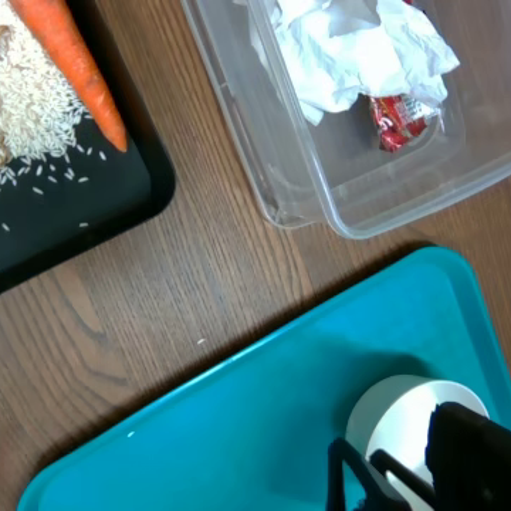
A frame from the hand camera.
You're trying to reach the carrot located at (68, 57). Move left or right? I'm going with left.
Measured only along the gripper's pointing direction, how far away from the fingertips is the teal tray located at (219, 449)? A rough figure will do. Around 19cm to go.
How far up or down in the gripper frame must the TCP shift to be aligned with the carrot located at (68, 57)? A rough figure will do. Should be 6cm up.
